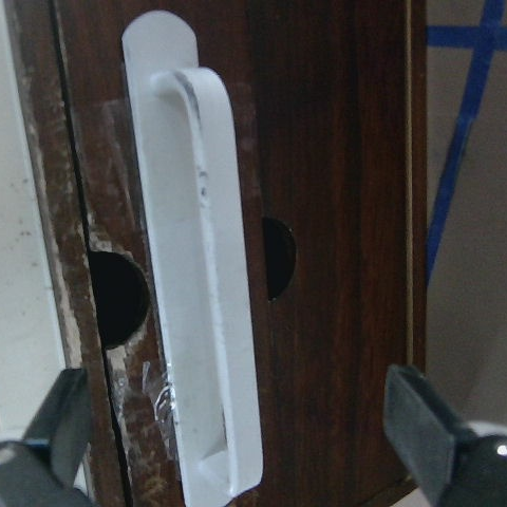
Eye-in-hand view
Q1. How far is the white handle located at <198, 335> beyond where the jaws currently end, along the gripper axis, in mm? Leave out the unit.
A1. 40

Q2. gripper has to go left to reach the white handle located at <198, 335>? (Y/N)
A2. Y

